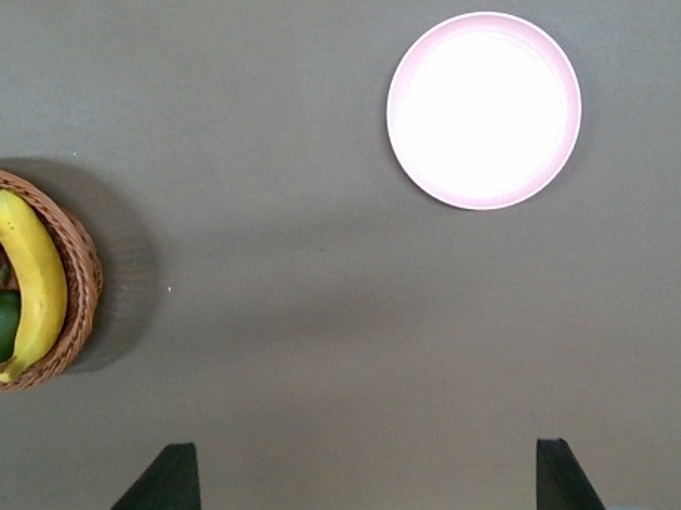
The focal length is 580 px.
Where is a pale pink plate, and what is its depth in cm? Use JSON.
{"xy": [485, 108], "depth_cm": 58.9}
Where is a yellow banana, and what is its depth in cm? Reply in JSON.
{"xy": [28, 275], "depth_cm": 56.2}
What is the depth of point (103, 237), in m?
0.64
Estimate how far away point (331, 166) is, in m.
0.61
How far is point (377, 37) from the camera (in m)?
0.59
